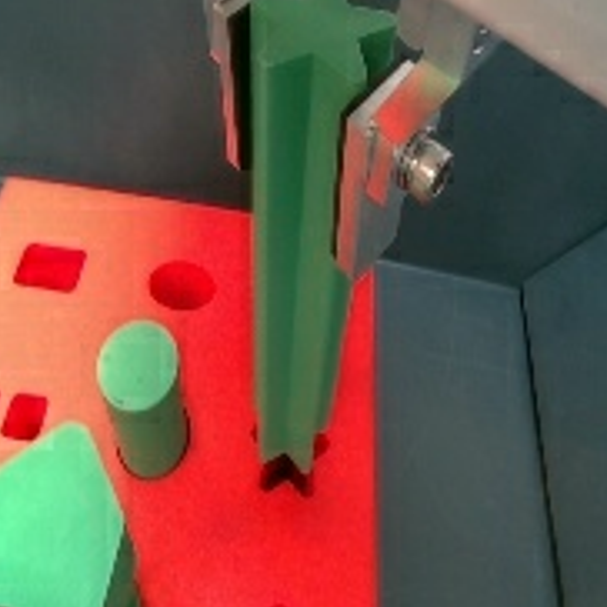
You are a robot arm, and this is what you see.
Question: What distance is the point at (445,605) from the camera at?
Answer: 279 mm

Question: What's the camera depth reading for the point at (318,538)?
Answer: 237 mm

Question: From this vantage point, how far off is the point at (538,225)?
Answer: 356 mm

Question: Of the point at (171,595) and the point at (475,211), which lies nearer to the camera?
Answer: the point at (171,595)

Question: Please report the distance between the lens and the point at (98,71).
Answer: 334 mm

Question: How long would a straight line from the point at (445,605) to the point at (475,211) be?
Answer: 189 mm

